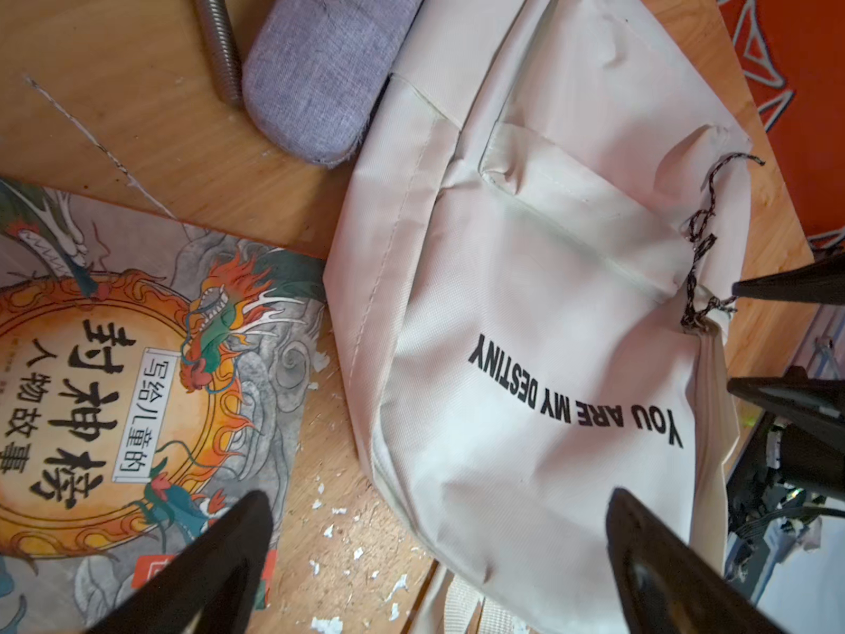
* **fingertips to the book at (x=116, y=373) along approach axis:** 2.9 in
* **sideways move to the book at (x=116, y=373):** 5.7 in left
